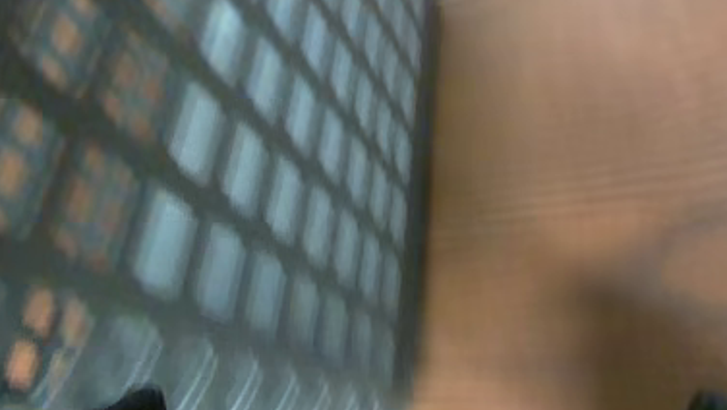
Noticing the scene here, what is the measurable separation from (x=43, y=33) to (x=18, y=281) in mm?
55

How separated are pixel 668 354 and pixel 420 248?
0.449 feet

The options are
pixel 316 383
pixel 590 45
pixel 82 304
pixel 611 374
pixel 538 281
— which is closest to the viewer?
pixel 82 304

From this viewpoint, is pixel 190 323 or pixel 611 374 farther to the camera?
pixel 611 374

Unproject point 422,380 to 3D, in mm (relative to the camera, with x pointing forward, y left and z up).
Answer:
(330, -32, -92)

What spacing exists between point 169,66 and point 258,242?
0.204ft

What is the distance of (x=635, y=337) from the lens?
28.0cm

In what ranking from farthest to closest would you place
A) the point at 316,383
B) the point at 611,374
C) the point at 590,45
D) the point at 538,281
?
the point at 590,45 → the point at 538,281 → the point at 611,374 → the point at 316,383

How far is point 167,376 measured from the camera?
0.178 meters

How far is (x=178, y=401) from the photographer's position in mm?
185

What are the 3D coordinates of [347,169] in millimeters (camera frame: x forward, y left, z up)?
(271, 6, 15)

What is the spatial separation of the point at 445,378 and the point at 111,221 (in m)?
0.211

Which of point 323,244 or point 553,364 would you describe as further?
point 553,364

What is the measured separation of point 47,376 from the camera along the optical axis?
15.0cm

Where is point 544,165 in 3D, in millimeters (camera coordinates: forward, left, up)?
(342, -101, 22)

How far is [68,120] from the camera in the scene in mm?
153

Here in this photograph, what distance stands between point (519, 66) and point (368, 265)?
6.96 inches

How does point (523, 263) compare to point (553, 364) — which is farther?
point (523, 263)

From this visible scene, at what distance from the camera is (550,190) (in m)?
0.334

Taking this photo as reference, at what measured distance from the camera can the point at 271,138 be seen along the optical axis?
0.224 metres

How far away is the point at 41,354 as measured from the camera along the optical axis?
0.483 feet

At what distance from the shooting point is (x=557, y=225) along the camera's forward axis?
1.060 ft

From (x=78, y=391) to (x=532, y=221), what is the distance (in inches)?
9.44
